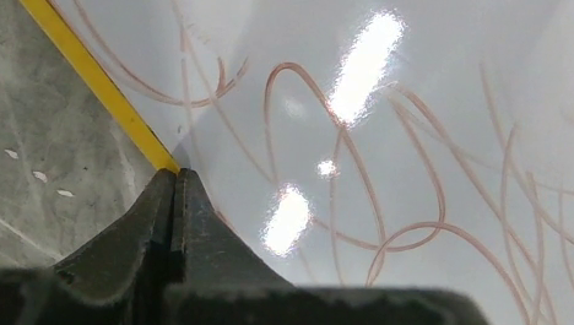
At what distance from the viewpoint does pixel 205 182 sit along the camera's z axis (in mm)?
155

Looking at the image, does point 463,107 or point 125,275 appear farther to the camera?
point 463,107

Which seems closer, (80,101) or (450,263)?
(80,101)

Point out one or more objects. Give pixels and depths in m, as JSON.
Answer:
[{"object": "board", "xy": [442, 3], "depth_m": 0.142}]

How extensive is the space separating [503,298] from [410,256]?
3.9 centimetres

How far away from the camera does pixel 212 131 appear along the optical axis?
5.86 inches

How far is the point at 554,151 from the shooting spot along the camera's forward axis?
0.17 metres

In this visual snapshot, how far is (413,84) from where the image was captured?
0.15m

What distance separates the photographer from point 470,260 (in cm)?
18.4

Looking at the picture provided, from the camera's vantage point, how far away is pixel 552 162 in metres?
0.17

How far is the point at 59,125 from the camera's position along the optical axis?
14.2cm

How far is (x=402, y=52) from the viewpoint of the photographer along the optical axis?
14.7 cm

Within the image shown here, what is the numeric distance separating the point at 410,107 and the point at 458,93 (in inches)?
0.53

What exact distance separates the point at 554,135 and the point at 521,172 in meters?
0.01

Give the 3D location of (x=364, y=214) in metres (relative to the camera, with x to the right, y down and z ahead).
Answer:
(0.023, 0.015, 0.169)

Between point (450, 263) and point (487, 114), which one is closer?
point (487, 114)

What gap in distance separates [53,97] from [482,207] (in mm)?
132

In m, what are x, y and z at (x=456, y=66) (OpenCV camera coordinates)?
(0.045, -0.026, 0.151)
